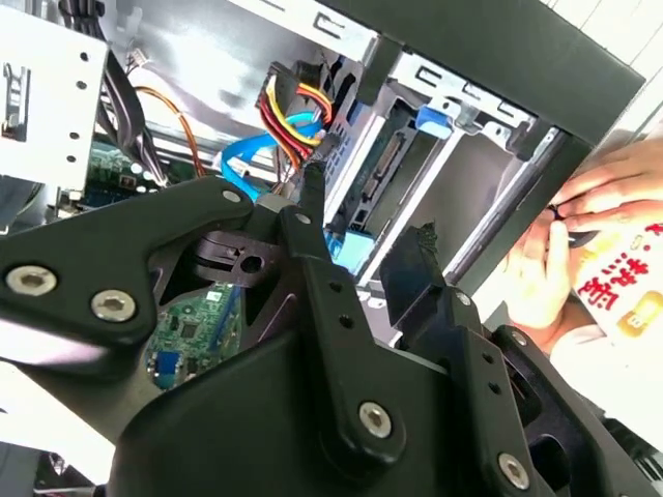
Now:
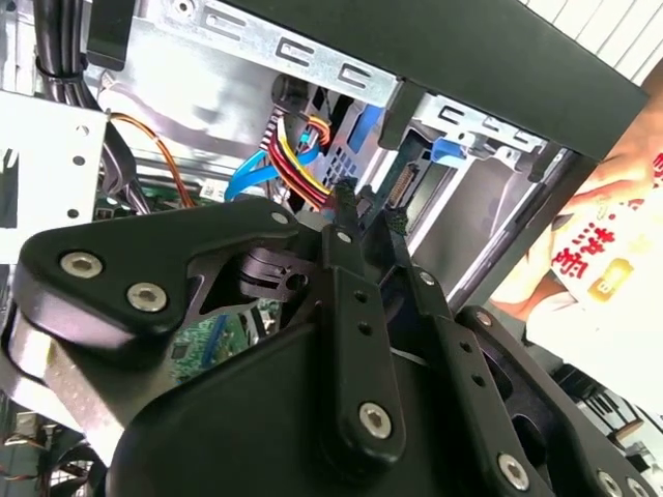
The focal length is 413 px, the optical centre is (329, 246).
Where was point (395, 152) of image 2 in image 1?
[382, 119]
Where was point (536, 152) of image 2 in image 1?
[524, 129]
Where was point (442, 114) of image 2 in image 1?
[419, 75]
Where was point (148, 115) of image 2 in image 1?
[176, 94]
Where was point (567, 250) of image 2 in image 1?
[596, 279]
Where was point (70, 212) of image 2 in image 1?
[72, 135]
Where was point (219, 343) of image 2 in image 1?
[225, 325]
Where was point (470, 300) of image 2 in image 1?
[460, 285]
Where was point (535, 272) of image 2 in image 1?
[554, 292]
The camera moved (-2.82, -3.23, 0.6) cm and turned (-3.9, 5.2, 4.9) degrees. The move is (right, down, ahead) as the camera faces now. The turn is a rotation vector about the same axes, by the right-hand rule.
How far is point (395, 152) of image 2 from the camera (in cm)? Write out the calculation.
Match in image 1: (382, 119)
Lens distortion: small
With the camera's turn undone = (382, 119) rotated by (3.9, -5.2, -4.9) degrees = (333, 86)
Shift in y = 86 - 152 = -66 px
Pixels from centre = 86 - 246 = -160 px
Depth = (focal length * move down - pixels from centre * move ahead) / shift = (413 * (-3.23) - (-160) * 0.6) / (-66) = (-1333.99 - (-96)) / (-66) = -1237.99 / (-66) = 18.8 cm
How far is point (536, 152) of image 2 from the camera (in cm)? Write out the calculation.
Match in image 1: (524, 129)
Lens distortion: small
With the camera's turn undone = (524, 129) rotated by (3.9, -5.2, -4.9) degrees = (472, 88)
Shift in x = 472 - 536 = -64 px
Pixels from centre = 472 - 329 = 143 px
Depth = (focal length * move right - pixels from centre * move ahead) / shift = (413 * (-2.82) - 143 * 0.6) / (-64) = (-1164.66 - 85.8) / (-64) = -1250.46 / (-64) = 19.5 cm
